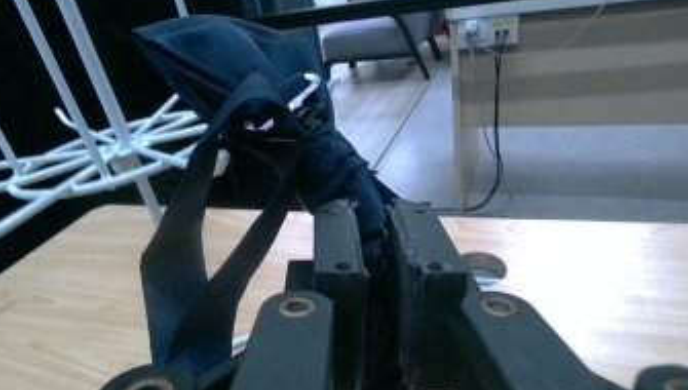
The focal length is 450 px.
Operator: I'm trying to figure out if pixel <534, 163> or pixel <432, 321> is closer to the camera. Which?
Robot: pixel <432, 321>
Operator: camera to pixel <481, 21> distance pls
(in feet) A rough figure will do.
Robot: 4 feet
Operator: camera distance: pixel <473, 122> less than pixel <399, 87>? Yes or no?
Robot: yes
Operator: I'm trying to figure out how much farther back pixel <409, 89> is than pixel <116, 352>. Any idea? (in feet) A rough figure will do.
Robot: 9 feet
